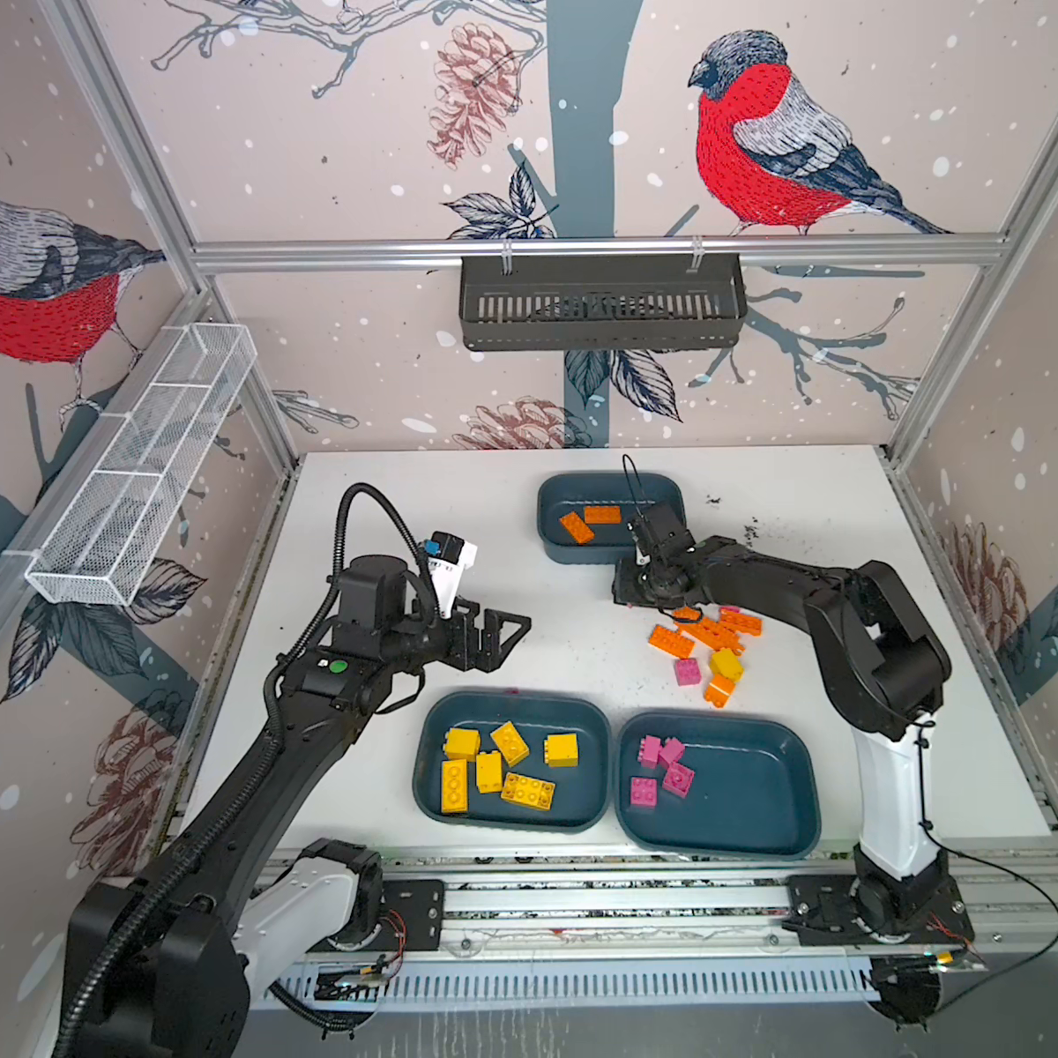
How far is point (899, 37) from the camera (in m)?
1.25
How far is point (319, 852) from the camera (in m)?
0.66
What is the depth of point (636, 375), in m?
1.17
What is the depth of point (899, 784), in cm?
58.8
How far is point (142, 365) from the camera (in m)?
0.86
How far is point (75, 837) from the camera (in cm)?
74.1
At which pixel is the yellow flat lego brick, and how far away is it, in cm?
(506, 738), 87.7 cm
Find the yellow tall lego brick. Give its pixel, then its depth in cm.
(489, 764), 83.9 cm
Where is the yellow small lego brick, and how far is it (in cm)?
(727, 664), 93.8 cm
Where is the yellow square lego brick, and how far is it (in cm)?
(561, 749), 85.3 cm
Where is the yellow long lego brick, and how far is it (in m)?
(454, 773), 0.852 m
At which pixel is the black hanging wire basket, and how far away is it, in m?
(540, 302), 1.103 m
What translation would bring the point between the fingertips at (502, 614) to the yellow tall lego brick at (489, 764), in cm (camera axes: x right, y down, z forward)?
-2.0, 20.3, 3.9
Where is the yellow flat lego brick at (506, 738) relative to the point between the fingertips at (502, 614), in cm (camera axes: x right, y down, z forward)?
-0.1, 18.2, 7.7
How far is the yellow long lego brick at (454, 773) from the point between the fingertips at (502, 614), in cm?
23.5
